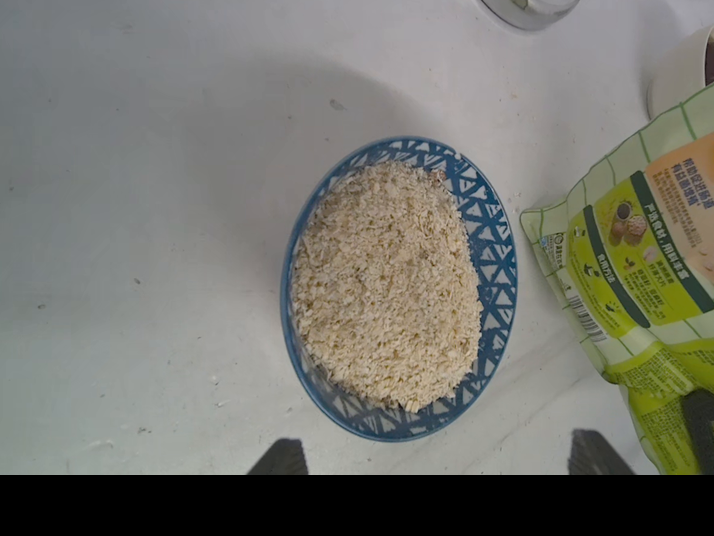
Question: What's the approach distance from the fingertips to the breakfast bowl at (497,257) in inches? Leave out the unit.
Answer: 4.5

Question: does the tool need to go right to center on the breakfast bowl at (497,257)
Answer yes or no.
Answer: yes

